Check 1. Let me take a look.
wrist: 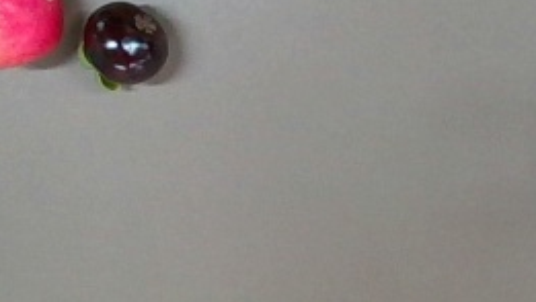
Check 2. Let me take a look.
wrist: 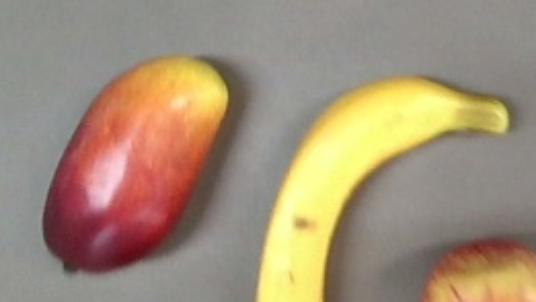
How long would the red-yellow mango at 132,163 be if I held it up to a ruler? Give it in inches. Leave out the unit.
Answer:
4.6
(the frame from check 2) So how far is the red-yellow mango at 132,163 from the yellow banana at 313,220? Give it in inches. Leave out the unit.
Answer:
3.5
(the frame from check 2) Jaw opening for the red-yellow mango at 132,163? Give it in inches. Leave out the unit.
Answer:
2.4
